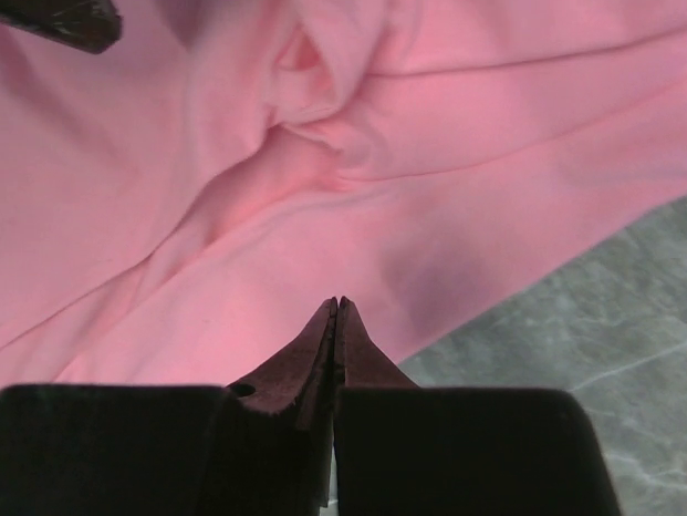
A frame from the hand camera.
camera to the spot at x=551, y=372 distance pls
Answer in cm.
23.3
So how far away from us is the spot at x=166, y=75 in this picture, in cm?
16.5
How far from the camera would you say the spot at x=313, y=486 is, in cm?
6.9
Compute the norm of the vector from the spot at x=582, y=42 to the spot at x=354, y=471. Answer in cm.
19.6
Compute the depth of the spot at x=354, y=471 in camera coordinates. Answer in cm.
3.0
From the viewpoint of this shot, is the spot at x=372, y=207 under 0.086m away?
No.
